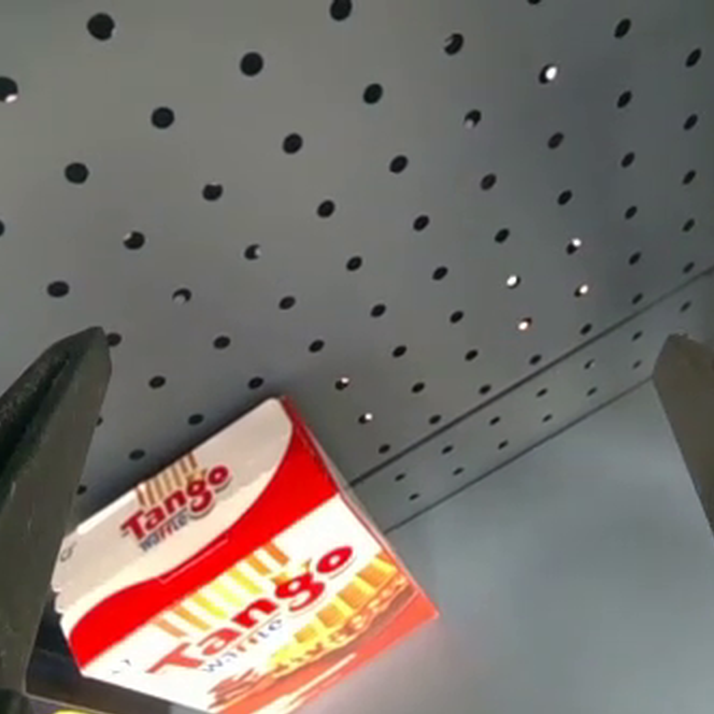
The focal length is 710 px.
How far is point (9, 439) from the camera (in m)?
0.10
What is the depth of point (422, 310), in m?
0.26
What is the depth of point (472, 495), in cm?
35.5
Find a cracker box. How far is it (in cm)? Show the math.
Pixel: (237, 590)
Opposite edges: (95, 678), (356, 504)
Span in the image = sqrt((356 - 95)^2 + (678 - 504)^2) = 314 px
Real span ≈ 10.1 cm
Depth = focal length * real span / span in the image = 710 * 10.1 / 314 = 22.8 cm
